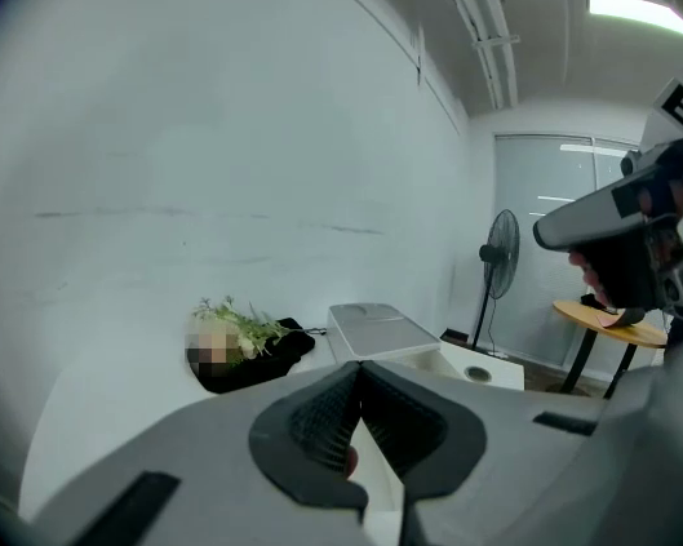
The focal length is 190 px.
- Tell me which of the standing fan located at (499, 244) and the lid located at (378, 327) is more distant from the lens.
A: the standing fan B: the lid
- A
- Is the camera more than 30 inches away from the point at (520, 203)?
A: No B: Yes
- B
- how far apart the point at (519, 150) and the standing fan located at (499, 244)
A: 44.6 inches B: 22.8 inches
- A
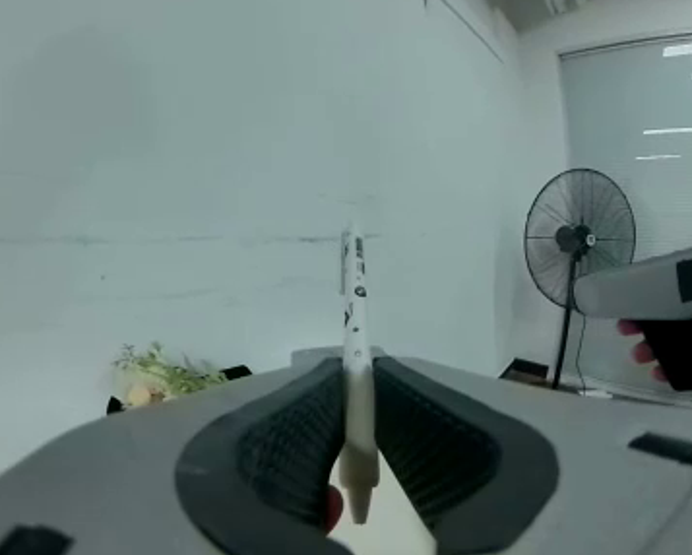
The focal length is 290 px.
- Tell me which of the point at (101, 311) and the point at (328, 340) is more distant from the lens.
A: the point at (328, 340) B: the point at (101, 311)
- A
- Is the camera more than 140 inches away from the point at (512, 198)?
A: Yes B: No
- B
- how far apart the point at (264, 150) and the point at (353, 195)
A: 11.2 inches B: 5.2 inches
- A
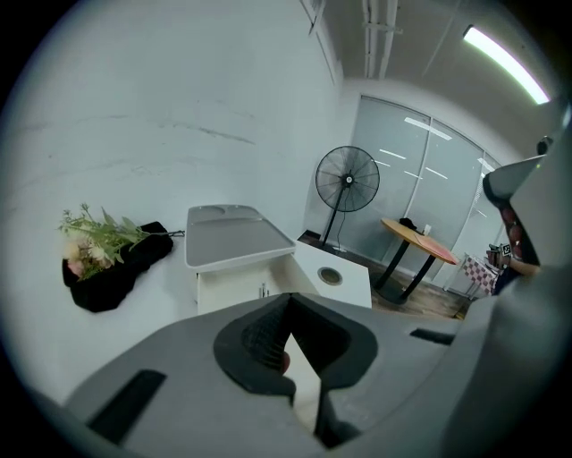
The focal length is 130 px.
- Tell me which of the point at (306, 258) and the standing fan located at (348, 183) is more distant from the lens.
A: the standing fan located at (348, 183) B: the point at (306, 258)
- A
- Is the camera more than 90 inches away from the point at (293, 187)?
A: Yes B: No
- B
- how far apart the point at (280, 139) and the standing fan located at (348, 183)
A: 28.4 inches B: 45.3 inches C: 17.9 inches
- B
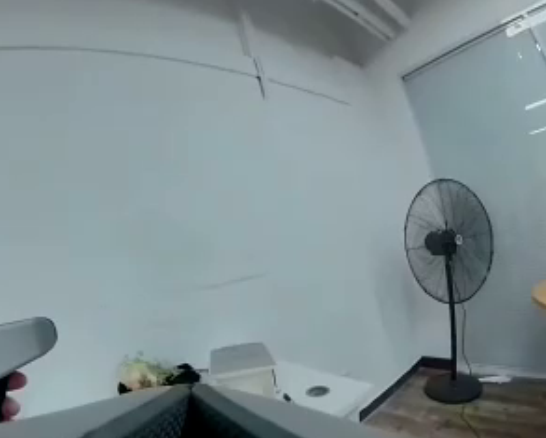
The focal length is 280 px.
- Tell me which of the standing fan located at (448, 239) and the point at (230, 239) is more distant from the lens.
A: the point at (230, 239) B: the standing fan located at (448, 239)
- B
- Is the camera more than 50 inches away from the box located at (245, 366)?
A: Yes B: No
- B
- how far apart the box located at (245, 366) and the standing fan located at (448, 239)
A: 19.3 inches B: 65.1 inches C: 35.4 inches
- B
